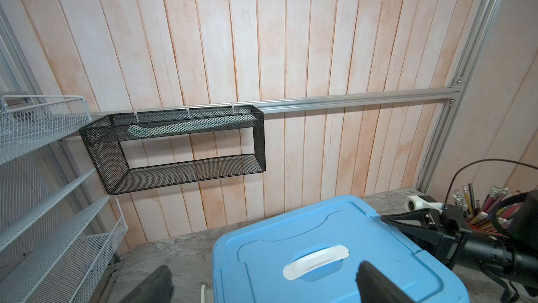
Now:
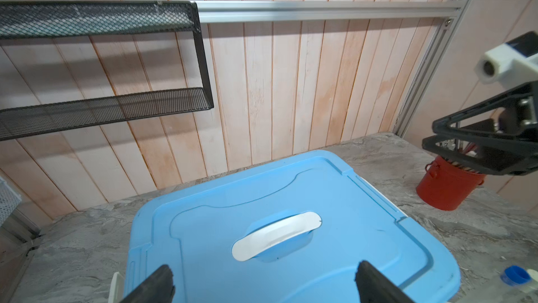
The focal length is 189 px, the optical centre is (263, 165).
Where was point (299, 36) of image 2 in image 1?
[325, 116]
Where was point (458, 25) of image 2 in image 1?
[461, 103]
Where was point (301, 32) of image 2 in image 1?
[327, 113]
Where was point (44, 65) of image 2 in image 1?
[157, 140]
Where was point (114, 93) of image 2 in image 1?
[193, 157]
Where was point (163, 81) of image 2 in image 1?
[226, 148]
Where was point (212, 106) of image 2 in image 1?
[264, 170]
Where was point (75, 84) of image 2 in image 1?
[171, 151]
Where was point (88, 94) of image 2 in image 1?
[177, 158]
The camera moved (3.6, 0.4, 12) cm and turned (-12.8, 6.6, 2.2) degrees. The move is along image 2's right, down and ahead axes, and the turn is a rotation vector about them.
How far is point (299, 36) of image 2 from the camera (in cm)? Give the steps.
Same point in image 1: (325, 116)
Lens distortion: small, but non-square pixels can throw off triangulation
Depth by eye ≈ 46.2 cm
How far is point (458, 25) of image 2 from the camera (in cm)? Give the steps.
Same point in image 1: (461, 103)
Lens distortion: small, but non-square pixels can throw off triangulation
Depth by eye ≈ 55.5 cm
